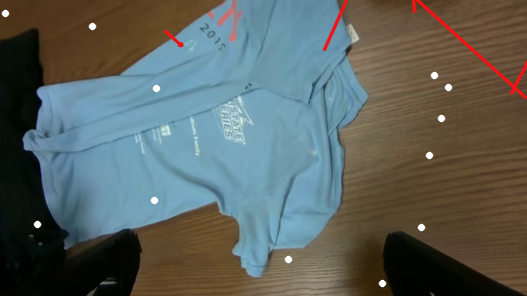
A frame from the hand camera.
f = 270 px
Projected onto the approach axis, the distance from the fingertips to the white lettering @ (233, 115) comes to 34.3 centimeters.
